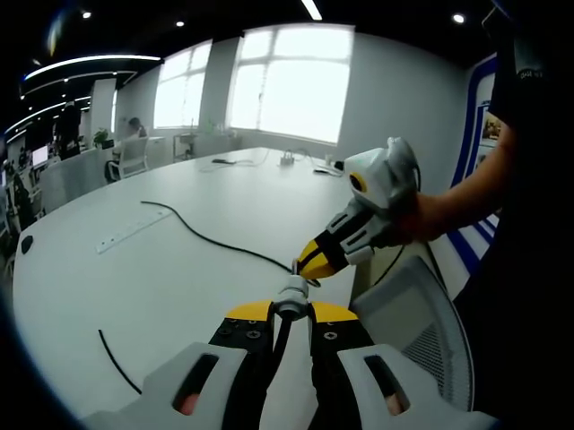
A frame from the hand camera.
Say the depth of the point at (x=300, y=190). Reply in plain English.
Estimated at 0.92 metres.

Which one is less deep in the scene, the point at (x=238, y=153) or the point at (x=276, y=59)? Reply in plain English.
The point at (x=238, y=153) is the nearer one.

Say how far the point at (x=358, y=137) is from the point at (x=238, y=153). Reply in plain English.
roughly 1.48 metres

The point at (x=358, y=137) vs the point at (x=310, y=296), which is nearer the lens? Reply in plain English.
I'd say the point at (x=310, y=296).

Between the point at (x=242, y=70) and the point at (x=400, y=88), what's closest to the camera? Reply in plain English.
That's the point at (x=400, y=88).

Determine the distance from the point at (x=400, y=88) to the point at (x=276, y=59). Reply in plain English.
They're about 1.85 metres apart.

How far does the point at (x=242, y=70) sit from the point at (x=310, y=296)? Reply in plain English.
About 3.46 metres.

